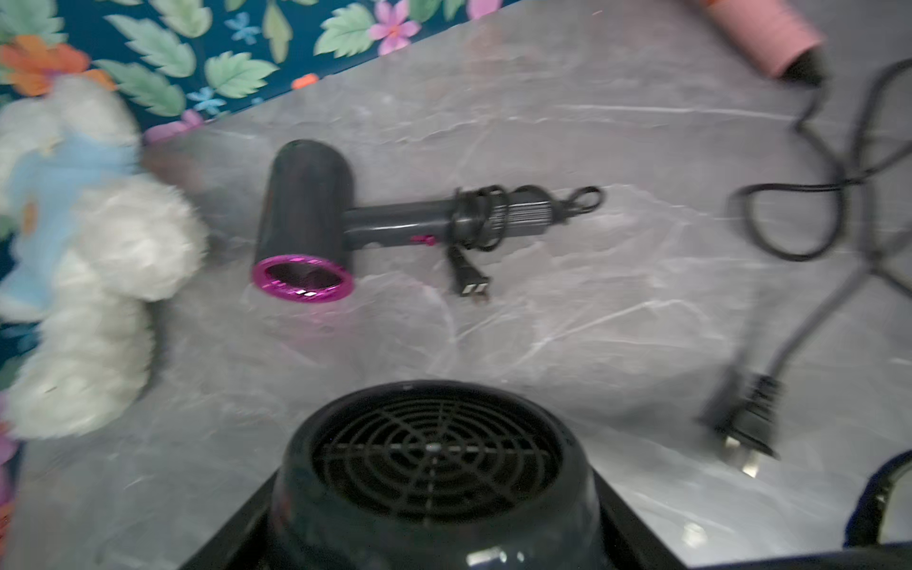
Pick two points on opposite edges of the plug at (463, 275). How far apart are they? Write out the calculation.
Actual span ~ 4.2 cm
Endpoints: (450, 263), (488, 299)
Span in pixels = sqrt((488 - 450)**2 + (299 - 263)**2) = 52 px
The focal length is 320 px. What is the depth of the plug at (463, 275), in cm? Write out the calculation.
Depth = focal length * actual span / span in pixels = 320 * 4.2 / 52 = 25.8 cm
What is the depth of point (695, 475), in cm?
19.9
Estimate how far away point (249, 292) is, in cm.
30.1
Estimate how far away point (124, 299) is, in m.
0.251
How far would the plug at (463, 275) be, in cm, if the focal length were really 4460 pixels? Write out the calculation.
Depth = focal length * actual span / span in pixels = 4460 * 4.2 / 52 = 360.2 cm
